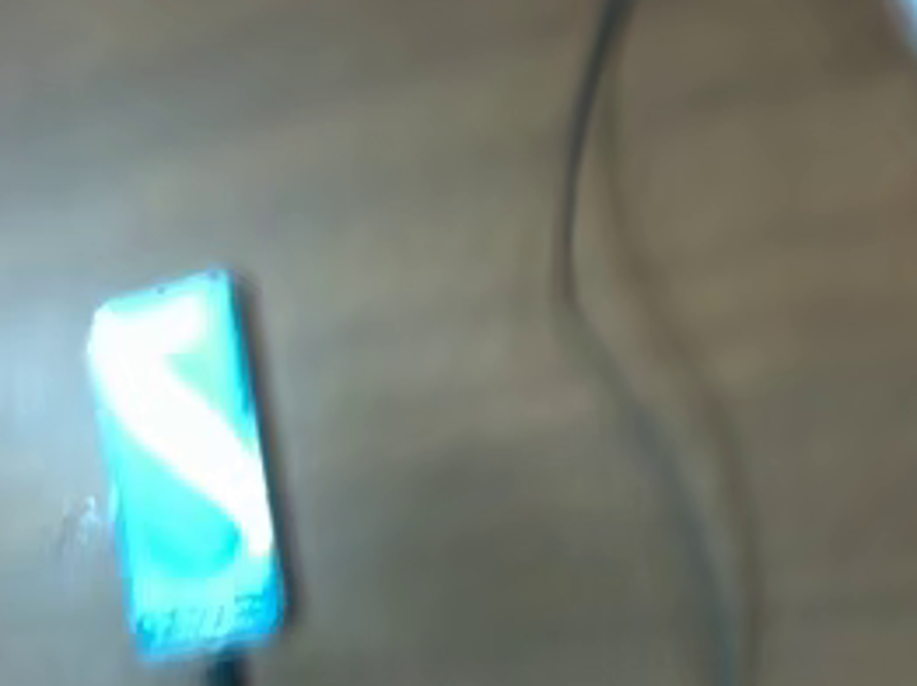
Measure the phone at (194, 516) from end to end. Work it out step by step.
Real span ≈ 15.2 cm
Opposite edges: (158, 285), (215, 648)
Span in pixels = √((215 − 158)² + (648 − 285)²) = 367 px
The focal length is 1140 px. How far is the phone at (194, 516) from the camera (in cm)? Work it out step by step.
Distance from the camera = focal length × real span ÷ span in pixels = 1140 × 15.2 ÷ 367 = 47.2 cm
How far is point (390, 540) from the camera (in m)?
0.446
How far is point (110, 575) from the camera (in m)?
0.477
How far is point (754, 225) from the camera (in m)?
0.423
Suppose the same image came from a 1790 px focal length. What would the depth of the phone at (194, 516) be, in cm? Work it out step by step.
Distance from the camera = focal length × real span ÷ span in pixels = 1790 × 15.2 ÷ 367 = 74.1 cm
